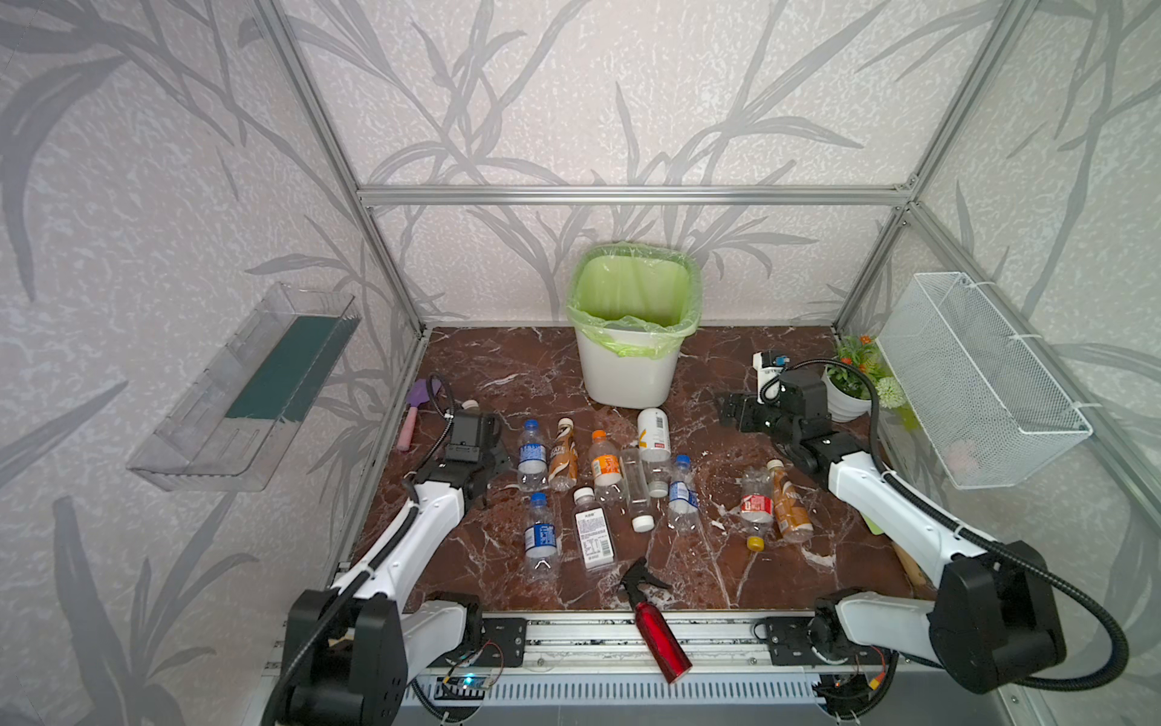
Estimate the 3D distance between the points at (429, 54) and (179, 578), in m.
0.89
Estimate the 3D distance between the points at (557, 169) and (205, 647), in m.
0.99
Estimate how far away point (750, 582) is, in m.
0.82
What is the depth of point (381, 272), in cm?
109.7
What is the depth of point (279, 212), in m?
0.77
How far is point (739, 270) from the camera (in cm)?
116.8
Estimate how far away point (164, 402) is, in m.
0.57
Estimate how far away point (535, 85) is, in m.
0.83
